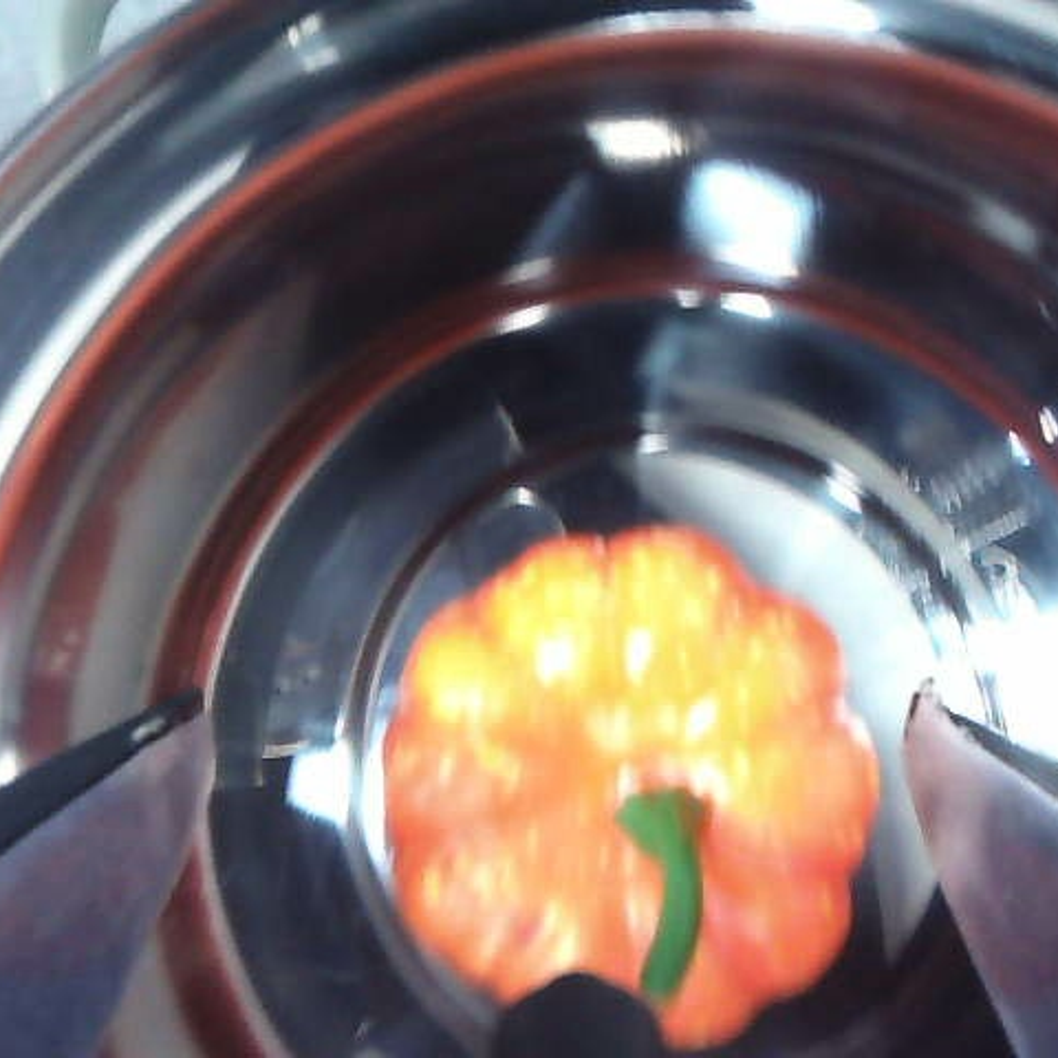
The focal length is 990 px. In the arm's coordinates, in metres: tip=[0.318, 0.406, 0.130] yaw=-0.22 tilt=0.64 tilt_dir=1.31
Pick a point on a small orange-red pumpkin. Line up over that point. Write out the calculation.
Small orange-red pumpkin: at (631, 776)
Going straight down, the gripper lands at: (559, 720)
Offset right in the picture ≈ 0.010 m
Offset up in the picture ≈ -0.007 m
Picture right, in the arm's axes = (cos(yaw), sin(yaw)) = (cos(-0.22), sin(-0.22)) = (0.976, -0.218)
Picture up, in the arm's axes = (-sin(yaw), cos(yaw)) = (0.218, 0.976)
Move = offset right × picture right + offset up × picture up = 0.010 × (0.976, -0.218) + (-0.007) × (0.218, 0.976) = (0.008, -0.009) m
Target = tip + move = (0.318, 0.406) + (0.008, -0.009) = (0.326, 0.397) m
Length of the move = √(0.008² + (-0.009)²) = 0.012 m
Lined up already (within 0.02 m)? 0.012 < 0.02, so yes
